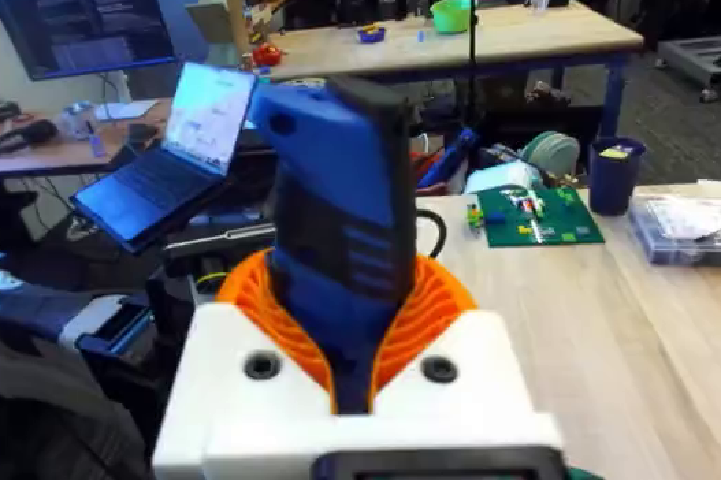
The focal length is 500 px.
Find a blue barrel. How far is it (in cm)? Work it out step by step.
Position in the image: (613, 172)
Endpoints: (614, 215), (618, 139)
Apparent size = sqrt((618 - 614)^2 + (215 - 139)^2) = 76 px
Actual size: about 11.8 cm
Depth = focal length * actual size / apparent size = 500 * 11.8 / 76 = 77.6 cm
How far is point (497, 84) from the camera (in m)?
2.485
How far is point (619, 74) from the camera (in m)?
2.016
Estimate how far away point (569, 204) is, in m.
0.803
